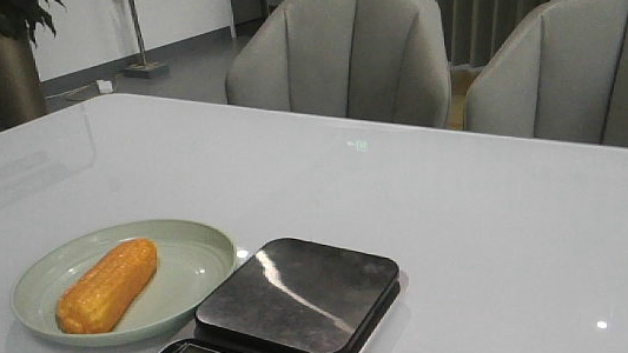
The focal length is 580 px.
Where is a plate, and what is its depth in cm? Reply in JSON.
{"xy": [194, 253], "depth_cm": 59.9}
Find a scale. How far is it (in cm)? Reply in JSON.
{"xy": [303, 306], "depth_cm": 46.6}
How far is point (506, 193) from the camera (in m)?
0.72
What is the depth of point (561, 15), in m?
1.09
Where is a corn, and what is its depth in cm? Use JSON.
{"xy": [91, 307], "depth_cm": 47.5}
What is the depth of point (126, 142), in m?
0.92
